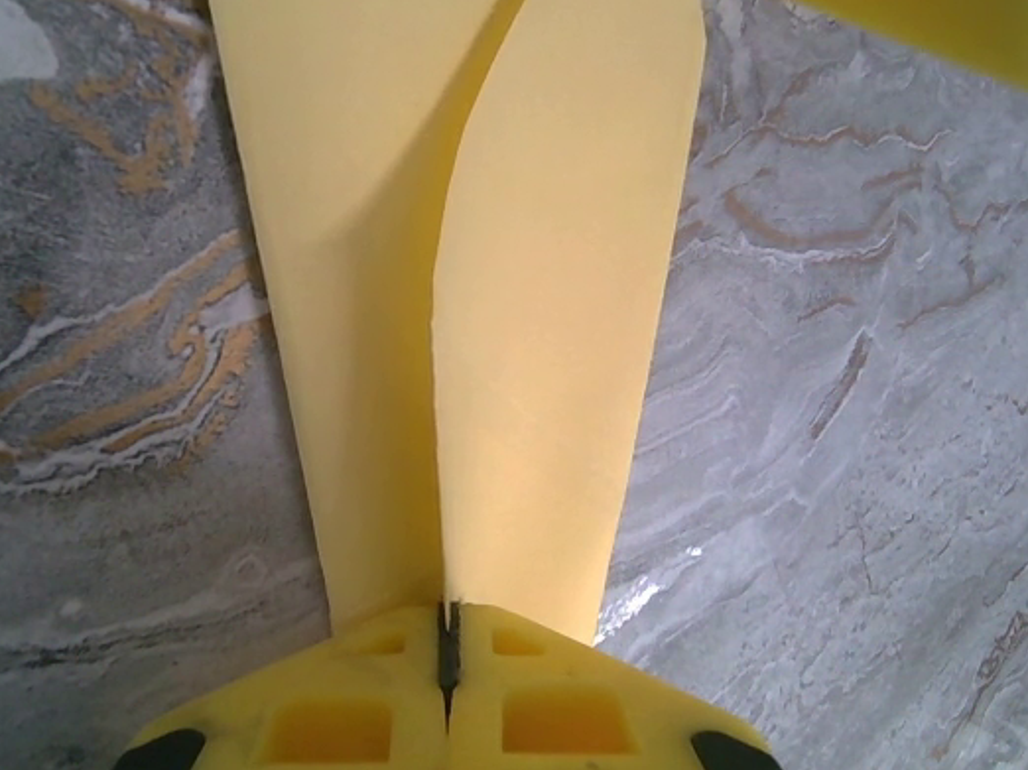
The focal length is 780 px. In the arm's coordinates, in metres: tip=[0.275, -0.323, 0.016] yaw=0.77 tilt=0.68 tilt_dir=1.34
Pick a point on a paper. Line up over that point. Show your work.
Paper: pixel (400, 60)
Going straight down, the gripper lands at: (430, 641)
Error right in the picture ≈ -0.007 m
Error up in the picture ≈ 0.068 m
Picture right, in the arm's axes = (cos(yaw), sin(yaw)) = (cos(0.77), sin(0.77)) = (0.718, 0.696)
Picture up, in the arm's axes = (-sin(yaw), cos(yaw)) = (-0.696, 0.718)
Move = error right * picture right + error up * picture up = -0.007 * (0.718, 0.696) + 0.068 * (-0.696, 0.718) = (-0.052, 0.044) m
New position = tip + move = (0.275, -0.323) + (-0.052, 0.044) = (0.223, -0.279) m
Distance to move = sqrt((-0.052)^2 + 0.044^2) = 0.068 m
Already lined up (within 0.02 m)? 0.068 >= 0.02, so no
